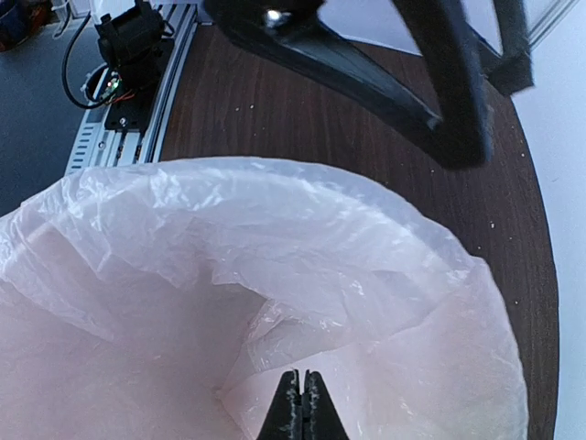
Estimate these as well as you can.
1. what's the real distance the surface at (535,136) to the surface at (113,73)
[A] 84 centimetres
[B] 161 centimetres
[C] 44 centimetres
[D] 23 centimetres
A
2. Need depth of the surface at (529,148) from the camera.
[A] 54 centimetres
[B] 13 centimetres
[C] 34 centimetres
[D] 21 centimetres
A
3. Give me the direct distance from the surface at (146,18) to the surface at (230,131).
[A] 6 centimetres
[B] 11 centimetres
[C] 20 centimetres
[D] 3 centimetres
C
